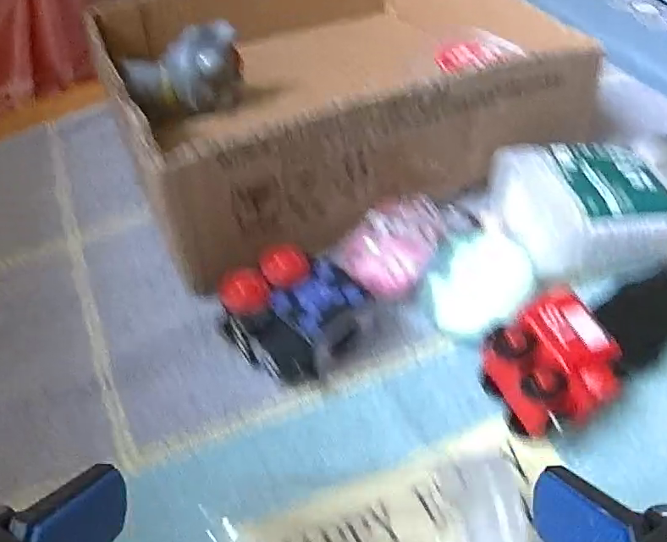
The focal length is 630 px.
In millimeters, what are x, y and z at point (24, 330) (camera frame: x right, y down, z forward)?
(-149, 27, 278)

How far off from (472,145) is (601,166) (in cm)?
6.6

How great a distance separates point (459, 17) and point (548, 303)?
27.1 centimetres

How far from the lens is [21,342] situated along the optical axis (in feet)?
0.892

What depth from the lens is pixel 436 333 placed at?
0.273 metres

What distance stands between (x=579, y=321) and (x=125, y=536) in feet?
0.632

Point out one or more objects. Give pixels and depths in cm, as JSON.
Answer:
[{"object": "grey toy", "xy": [198, 71], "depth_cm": 35.0}, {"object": "blue-black toy car", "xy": [300, 308], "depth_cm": 24.9}, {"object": "cardboard box", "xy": [363, 160], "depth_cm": 28.6}, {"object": "red toy car", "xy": [553, 363], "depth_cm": 22.5}, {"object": "black disc", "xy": [647, 317], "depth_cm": 25.7}, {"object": "green label", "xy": [587, 207], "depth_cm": 26.7}]

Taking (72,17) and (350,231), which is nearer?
(350,231)

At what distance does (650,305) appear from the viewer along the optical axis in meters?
0.262

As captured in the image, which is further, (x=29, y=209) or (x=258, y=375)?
(x=29, y=209)

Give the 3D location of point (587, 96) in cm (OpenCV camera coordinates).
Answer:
(14.3, -10.1, 33.0)

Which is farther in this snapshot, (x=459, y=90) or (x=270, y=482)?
(x=459, y=90)

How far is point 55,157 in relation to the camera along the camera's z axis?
0.389 meters

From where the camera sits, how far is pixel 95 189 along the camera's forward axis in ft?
1.184

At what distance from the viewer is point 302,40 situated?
18.75 inches

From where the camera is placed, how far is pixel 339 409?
24.6 centimetres

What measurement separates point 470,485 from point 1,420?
0.196 metres

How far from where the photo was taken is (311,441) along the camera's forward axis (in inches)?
9.27
